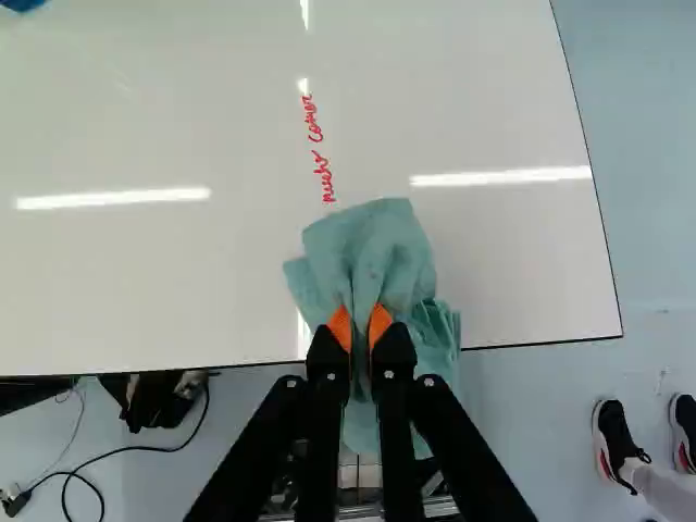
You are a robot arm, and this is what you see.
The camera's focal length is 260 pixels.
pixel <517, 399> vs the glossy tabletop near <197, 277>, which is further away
pixel <517, 399>
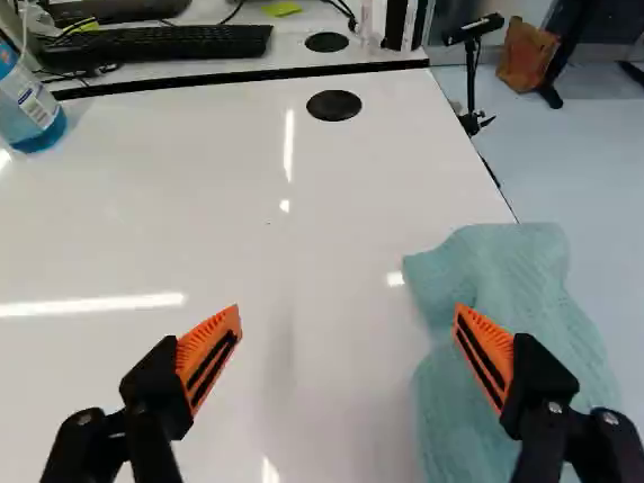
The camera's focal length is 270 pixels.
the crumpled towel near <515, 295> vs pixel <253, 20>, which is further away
pixel <253, 20>
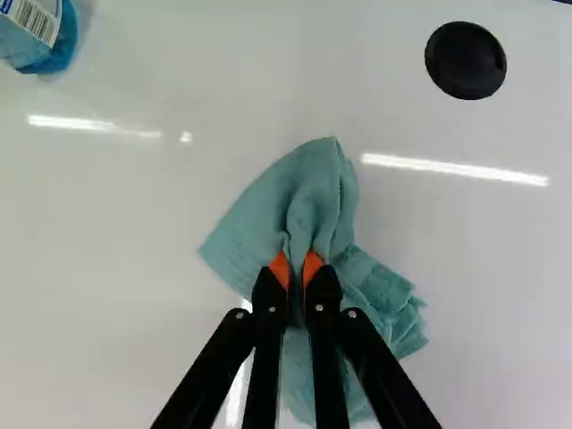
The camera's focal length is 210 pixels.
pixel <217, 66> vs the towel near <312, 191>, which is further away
pixel <217, 66>
